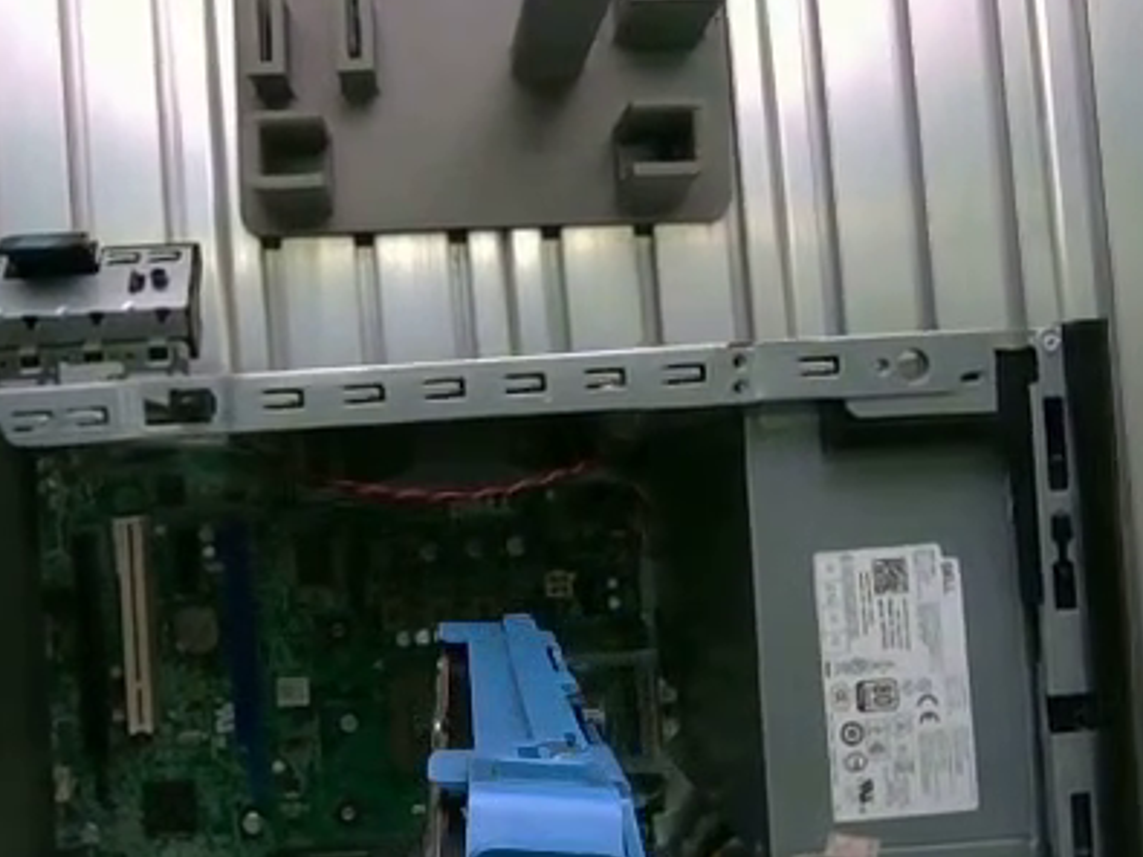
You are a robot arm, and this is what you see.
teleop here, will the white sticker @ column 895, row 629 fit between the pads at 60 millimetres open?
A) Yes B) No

A

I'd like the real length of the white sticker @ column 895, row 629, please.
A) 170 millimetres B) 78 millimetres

B

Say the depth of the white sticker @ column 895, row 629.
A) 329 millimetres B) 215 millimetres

A

